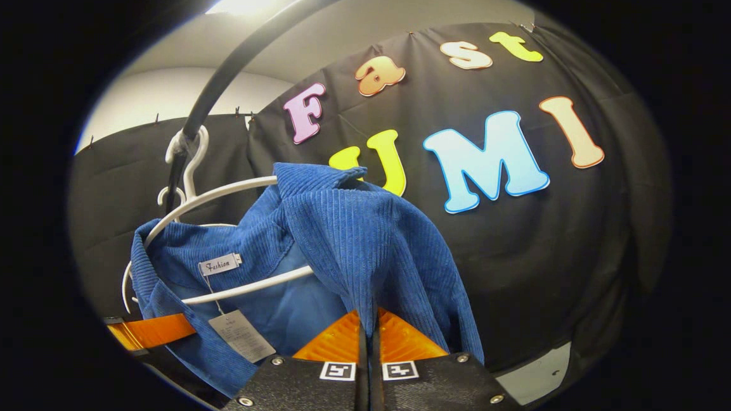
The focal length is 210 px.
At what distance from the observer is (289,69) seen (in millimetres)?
2028

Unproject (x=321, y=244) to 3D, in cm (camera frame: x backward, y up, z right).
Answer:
(-14.8, -3.3, -3.4)

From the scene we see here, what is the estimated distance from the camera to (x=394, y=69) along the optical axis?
73.9cm

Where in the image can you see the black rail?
(229, 71)

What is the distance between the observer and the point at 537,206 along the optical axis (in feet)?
1.667

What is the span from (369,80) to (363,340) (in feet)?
3.429

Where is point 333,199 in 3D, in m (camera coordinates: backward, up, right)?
(-0.144, 0.005, -0.023)

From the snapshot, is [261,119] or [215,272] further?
[261,119]

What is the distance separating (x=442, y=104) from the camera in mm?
662

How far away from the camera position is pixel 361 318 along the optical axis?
0.371ft

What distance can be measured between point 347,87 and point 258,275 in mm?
1005

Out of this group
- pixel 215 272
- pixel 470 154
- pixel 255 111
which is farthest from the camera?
pixel 255 111

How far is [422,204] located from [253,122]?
1.251m

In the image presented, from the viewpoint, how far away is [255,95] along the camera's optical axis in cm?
167.1

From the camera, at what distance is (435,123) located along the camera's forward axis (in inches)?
26.98

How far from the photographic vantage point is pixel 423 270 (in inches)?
6.95

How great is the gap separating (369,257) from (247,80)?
2.637 metres

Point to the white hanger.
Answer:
(213, 193)

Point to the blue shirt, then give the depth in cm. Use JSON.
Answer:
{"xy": [368, 236], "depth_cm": 13.5}

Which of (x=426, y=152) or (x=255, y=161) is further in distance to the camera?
(x=255, y=161)
